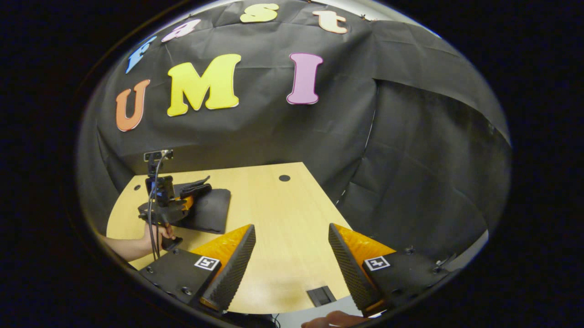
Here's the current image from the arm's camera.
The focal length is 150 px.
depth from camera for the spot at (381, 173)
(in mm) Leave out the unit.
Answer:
799
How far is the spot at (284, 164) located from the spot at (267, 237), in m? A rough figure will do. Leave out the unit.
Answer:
0.49
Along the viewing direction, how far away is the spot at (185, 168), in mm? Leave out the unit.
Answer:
647
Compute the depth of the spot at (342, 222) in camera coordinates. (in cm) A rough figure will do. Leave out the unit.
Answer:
46
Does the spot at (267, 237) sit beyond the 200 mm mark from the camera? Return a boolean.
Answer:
true
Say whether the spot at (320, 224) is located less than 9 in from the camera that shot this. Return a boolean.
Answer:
false
